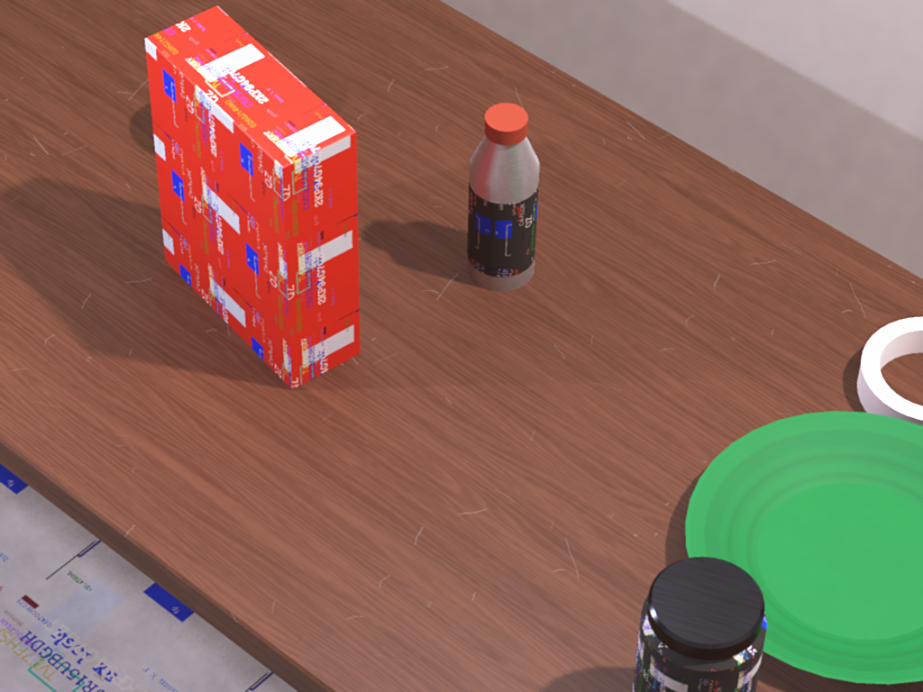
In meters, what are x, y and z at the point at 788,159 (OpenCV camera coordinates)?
(0.298, -0.170, 2.328)

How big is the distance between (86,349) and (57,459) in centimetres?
10.5

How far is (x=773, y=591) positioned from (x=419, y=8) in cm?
64.8

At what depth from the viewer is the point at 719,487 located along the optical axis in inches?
67.50

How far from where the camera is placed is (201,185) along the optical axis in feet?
5.779

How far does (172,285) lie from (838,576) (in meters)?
0.531

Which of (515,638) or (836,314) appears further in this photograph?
(836,314)

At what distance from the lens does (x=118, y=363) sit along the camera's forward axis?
1.809 metres

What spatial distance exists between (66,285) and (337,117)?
298 millimetres

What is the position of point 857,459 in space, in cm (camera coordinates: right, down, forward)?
(27.1, 7.7, 174.5)

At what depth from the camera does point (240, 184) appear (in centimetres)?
170.7

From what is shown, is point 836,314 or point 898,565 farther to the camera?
point 836,314

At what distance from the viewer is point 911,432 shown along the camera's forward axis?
1.748m

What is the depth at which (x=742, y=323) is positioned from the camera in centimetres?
184.7

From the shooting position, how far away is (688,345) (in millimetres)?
1831

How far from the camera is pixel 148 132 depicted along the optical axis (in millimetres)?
1977

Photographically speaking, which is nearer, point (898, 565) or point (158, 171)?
point (898, 565)
